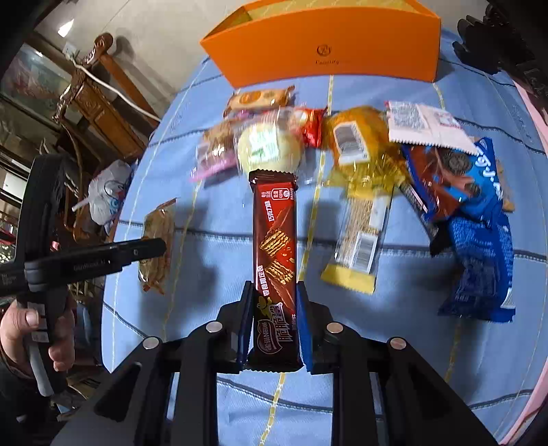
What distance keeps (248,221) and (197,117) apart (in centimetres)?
24.1

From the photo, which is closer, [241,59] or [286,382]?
[286,382]

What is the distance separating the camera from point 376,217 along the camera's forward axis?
0.166 metres

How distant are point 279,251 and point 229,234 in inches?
4.55

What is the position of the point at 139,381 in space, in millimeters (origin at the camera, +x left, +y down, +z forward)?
(42, 46, 43)

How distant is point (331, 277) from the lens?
0.170 meters

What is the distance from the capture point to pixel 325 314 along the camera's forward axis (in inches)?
3.54

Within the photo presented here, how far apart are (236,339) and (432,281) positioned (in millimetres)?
166

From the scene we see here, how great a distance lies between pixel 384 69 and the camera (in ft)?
0.644

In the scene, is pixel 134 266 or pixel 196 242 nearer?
pixel 196 242

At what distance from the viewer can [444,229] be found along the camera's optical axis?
0.135 metres

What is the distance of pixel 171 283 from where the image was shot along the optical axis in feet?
0.780

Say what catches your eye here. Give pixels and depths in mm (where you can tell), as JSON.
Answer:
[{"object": "open orange box", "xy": [329, 48]}, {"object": "round pale bun", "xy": [271, 148], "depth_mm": 175}, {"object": "sesame bar", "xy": [360, 237], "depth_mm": 166}, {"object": "dark red wafer bar", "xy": [275, 247], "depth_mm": 121}, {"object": "yellow packet", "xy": [356, 144], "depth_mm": 149}, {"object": "wooden chair", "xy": [99, 100]}]

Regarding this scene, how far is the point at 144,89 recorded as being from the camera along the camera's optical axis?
0.521 m

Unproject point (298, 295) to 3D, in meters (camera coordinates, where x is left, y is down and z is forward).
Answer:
(-0.012, 0.033, 0.109)

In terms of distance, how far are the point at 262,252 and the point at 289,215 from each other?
0.089 feet

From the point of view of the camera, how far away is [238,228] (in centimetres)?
22.2
